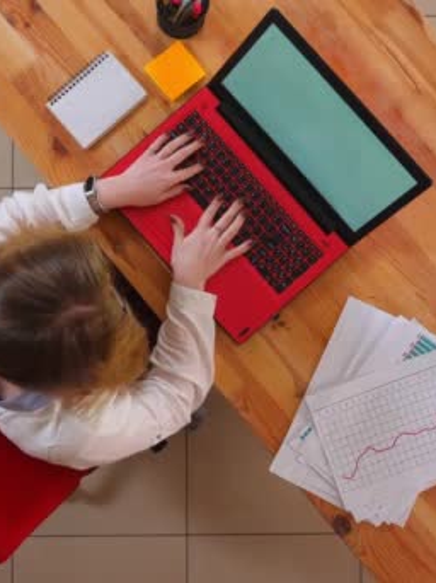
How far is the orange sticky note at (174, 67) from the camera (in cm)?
127.9
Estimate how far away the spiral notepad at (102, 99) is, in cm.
127.9
